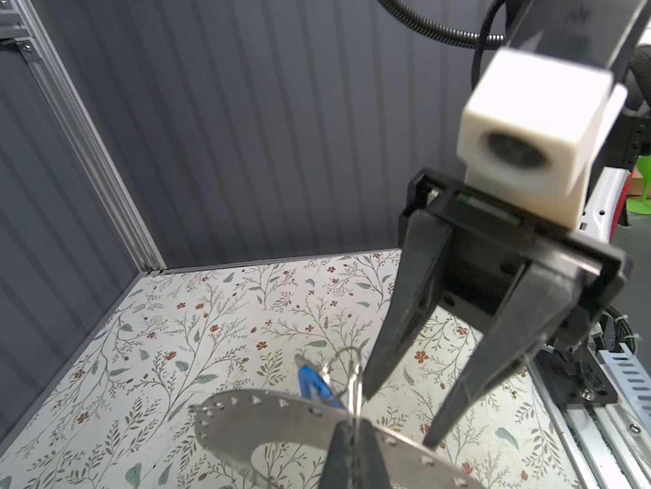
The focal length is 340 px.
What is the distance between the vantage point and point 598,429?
359mm

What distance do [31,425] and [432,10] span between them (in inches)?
32.39

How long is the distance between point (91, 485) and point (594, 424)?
593mm

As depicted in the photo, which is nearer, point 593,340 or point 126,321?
point 593,340

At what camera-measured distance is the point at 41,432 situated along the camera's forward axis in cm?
49.7

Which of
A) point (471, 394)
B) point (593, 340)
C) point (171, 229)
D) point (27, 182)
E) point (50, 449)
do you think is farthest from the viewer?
point (171, 229)

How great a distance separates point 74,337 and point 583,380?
2.659 feet

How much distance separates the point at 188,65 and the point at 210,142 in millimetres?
126

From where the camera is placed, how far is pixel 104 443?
1.532ft

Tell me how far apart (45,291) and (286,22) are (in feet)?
1.897

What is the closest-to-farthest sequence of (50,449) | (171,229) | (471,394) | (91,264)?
(471,394)
(50,449)
(91,264)
(171,229)

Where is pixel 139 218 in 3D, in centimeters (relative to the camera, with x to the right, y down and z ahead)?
(-40.7, -5.4, 78.6)

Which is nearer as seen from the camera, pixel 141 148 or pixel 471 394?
pixel 471 394

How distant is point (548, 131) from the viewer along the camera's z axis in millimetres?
76

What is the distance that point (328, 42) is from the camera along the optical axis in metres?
0.564

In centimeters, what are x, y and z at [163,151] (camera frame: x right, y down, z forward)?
(-31.8, -17.3, 70.1)

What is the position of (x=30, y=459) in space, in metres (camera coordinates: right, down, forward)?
(-0.379, 0.259, 0.468)

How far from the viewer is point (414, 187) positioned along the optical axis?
0.177 metres

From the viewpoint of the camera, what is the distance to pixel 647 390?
0.375 meters

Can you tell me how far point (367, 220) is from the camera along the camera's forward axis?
0.731m

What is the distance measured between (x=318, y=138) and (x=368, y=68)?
0.146 meters

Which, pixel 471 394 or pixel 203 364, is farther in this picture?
pixel 203 364

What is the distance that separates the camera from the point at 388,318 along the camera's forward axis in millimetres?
145
